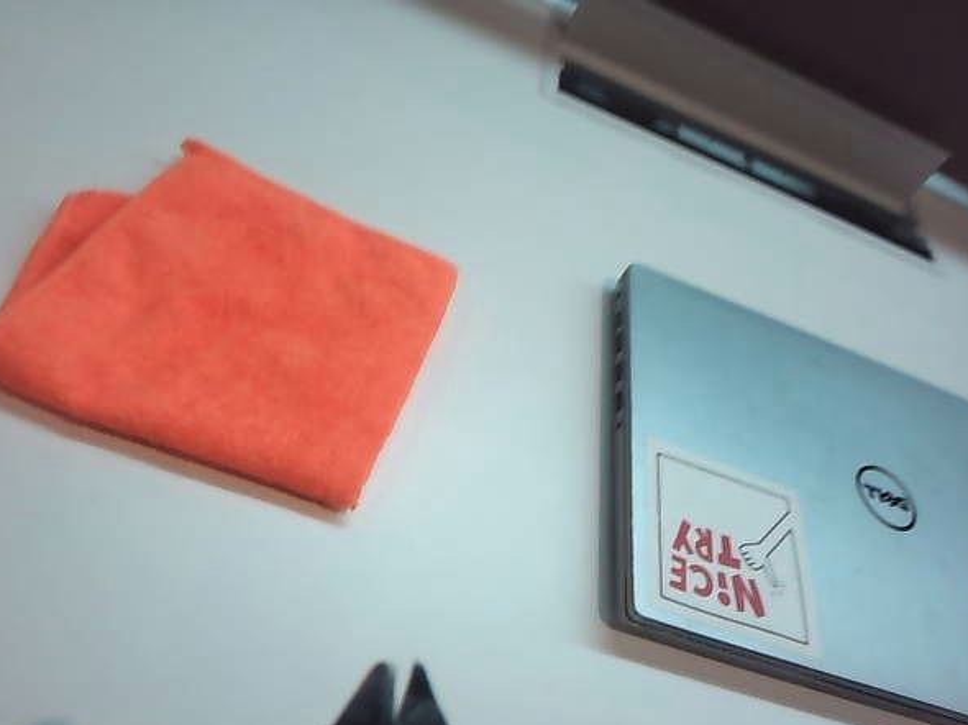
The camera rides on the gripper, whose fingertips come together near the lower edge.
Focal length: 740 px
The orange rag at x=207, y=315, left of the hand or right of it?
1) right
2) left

2

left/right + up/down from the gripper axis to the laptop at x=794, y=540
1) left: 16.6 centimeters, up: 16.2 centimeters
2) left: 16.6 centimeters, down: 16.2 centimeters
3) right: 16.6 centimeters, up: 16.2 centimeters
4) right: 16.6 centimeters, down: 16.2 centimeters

4

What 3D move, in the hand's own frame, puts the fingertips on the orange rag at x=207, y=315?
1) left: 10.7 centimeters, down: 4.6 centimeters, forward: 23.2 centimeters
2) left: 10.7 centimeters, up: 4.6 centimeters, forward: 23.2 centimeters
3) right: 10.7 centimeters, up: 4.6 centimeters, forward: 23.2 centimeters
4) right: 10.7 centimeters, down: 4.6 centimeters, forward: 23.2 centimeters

1

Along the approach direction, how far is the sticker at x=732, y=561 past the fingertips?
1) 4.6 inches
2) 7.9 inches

2

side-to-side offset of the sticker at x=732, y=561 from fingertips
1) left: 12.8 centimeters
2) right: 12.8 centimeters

2

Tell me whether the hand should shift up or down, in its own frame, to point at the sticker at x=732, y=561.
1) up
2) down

2

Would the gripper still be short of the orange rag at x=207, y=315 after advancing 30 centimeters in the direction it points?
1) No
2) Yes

1

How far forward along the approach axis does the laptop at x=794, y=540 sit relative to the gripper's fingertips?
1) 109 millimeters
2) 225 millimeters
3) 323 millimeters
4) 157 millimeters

2

